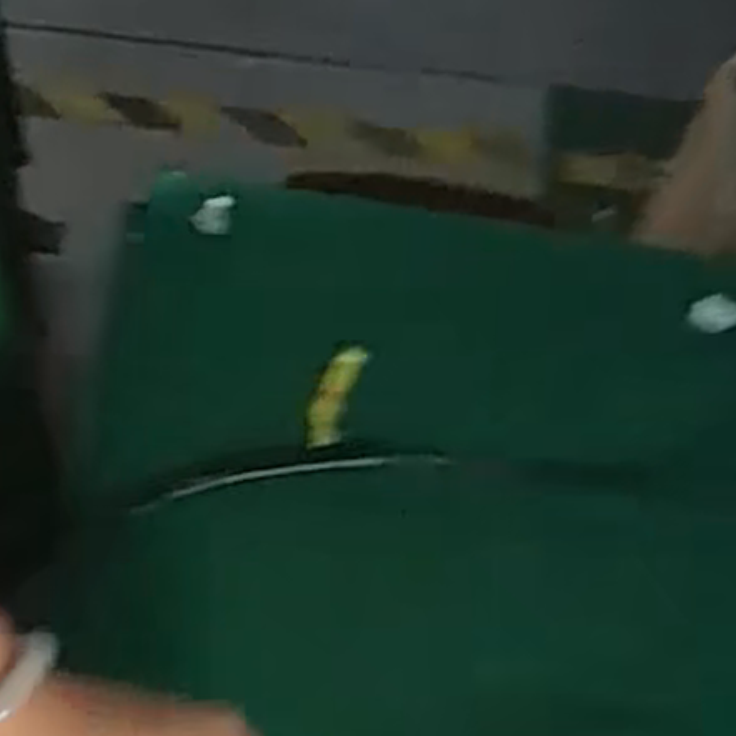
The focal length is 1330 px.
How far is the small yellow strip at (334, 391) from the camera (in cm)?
67.8
